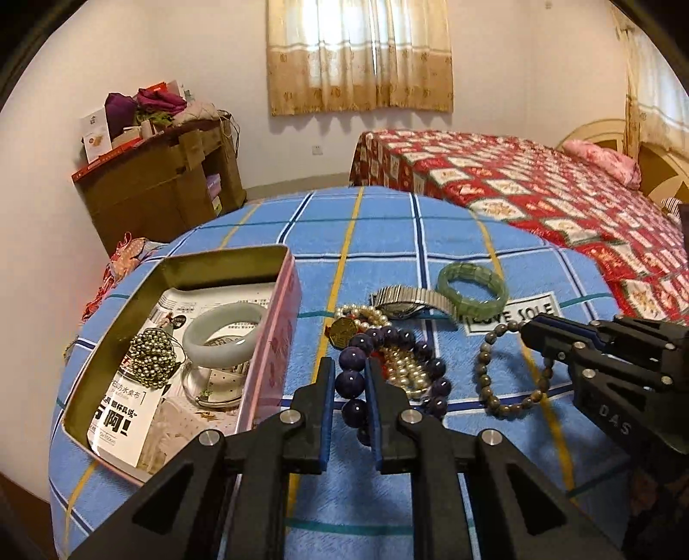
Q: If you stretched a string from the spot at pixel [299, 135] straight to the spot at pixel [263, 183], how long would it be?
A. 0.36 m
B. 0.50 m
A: B
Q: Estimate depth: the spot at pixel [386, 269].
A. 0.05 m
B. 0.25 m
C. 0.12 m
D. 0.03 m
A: B
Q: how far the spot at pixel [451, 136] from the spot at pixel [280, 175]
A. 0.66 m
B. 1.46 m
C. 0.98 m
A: B
